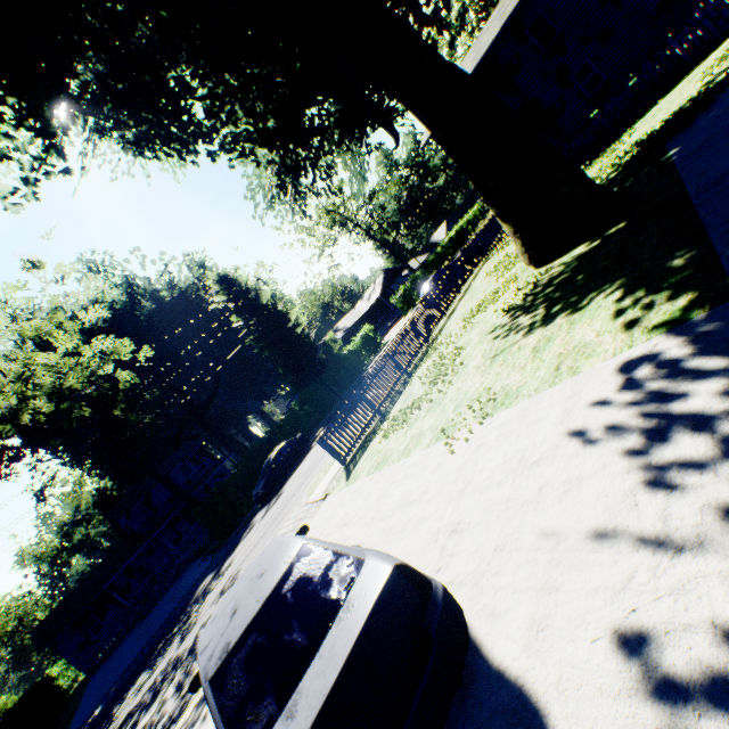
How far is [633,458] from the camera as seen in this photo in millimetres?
3215

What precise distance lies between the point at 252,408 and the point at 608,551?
67.2m

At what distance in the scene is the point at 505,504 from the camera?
4.16 m

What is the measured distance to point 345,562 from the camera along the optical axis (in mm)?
3225

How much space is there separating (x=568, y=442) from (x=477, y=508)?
1.34 m

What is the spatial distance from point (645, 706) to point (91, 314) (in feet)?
92.4

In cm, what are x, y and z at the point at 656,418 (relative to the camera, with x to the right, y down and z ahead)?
(267, 49, 333)

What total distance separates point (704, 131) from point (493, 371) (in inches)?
273

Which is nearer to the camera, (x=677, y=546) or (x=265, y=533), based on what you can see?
(x=677, y=546)

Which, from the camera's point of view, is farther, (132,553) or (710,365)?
(132,553)

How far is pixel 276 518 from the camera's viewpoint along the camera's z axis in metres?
15.1

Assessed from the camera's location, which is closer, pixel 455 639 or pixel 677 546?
pixel 677 546

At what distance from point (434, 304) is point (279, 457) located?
42.9ft

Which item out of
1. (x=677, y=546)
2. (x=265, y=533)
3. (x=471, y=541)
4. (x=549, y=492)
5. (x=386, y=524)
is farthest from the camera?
(x=265, y=533)

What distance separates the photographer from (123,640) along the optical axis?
103ft

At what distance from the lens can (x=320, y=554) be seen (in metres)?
3.43

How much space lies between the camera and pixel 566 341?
587 cm

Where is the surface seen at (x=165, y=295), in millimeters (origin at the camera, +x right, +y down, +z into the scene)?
(-25238, -8750, 46281)

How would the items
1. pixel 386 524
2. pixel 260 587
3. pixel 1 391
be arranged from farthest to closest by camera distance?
pixel 1 391
pixel 386 524
pixel 260 587

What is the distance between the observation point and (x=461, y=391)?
8172 mm

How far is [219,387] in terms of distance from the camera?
187 ft

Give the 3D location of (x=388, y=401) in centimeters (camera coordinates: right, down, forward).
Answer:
(92, 140, 1374)

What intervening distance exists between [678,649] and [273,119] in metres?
17.4
